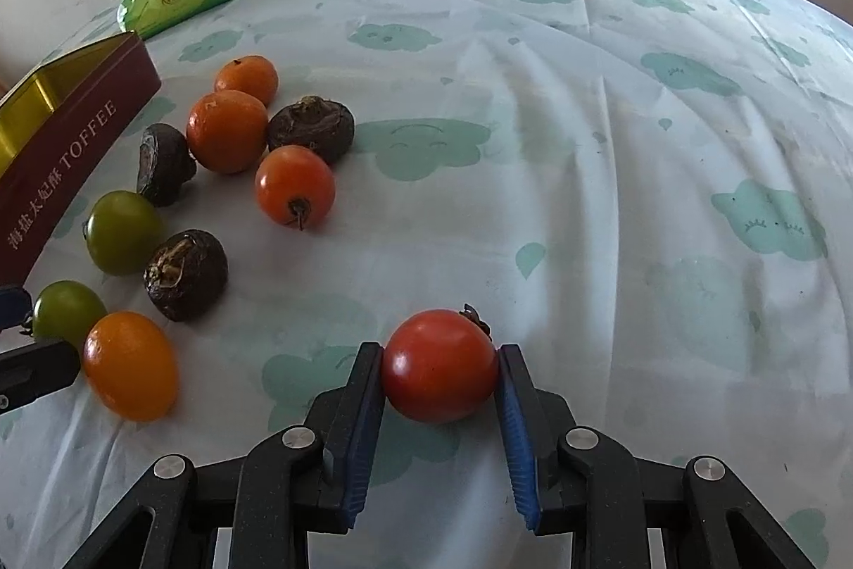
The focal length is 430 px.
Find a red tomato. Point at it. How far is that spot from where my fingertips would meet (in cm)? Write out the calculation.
Where the fingertips would meet: pixel (440, 363), depth ≈ 12.9 cm
Red tomato: pixel (440, 365), depth ≈ 10.3 cm
Ahead = object depth − fingertip depth = 10.3 − 12.9 = -2.6 cm
Right of the fingertips ≈ 0.0 cm
Down from the fingertips ≈ -0.7 cm
Straight-line distance = √(ahead² + right² + down²) = √((-2.6)² + 0.0² + (-0.7)²) = 2.7 cm
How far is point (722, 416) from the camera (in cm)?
10.9
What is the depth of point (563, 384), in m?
0.124
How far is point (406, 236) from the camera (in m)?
0.163
